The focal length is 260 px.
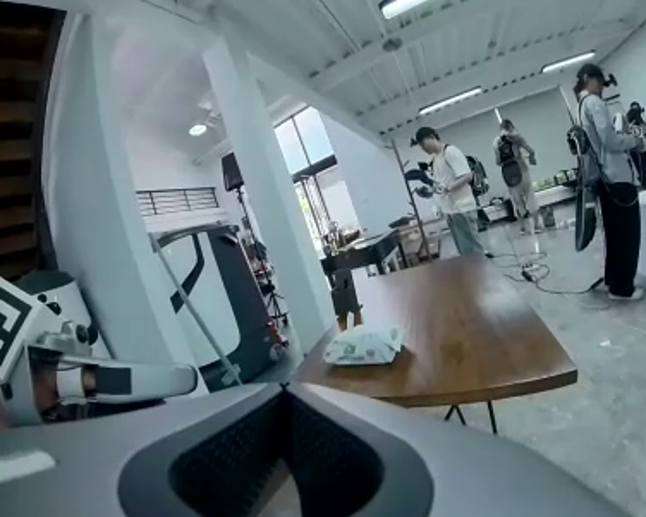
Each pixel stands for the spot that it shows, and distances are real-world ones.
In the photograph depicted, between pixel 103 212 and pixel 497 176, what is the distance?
5924mm

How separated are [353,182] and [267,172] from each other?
4802 mm

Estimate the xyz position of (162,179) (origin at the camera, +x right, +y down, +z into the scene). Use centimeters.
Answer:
(-427.1, -216.1, 600.3)

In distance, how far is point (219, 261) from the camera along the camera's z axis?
153.7 cm

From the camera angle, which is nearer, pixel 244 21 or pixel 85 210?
pixel 85 210

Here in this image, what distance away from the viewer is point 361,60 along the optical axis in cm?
244.1

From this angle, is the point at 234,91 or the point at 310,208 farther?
the point at 310,208

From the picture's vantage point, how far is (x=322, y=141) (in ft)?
19.910

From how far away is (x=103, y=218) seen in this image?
94.6 cm

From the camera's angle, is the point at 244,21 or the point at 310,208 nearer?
the point at 244,21

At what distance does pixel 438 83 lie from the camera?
12.060 feet

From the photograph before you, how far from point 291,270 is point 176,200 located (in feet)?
21.005

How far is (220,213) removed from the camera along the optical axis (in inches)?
284.41

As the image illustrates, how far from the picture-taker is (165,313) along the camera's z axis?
3.120 feet

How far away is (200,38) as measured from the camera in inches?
52.74

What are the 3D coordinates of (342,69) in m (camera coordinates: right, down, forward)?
(0.276, -2.109, 2.556)

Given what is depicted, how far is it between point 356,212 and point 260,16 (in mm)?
4798

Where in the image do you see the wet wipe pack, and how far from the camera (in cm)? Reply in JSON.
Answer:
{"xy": [366, 346], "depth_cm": 56.9}
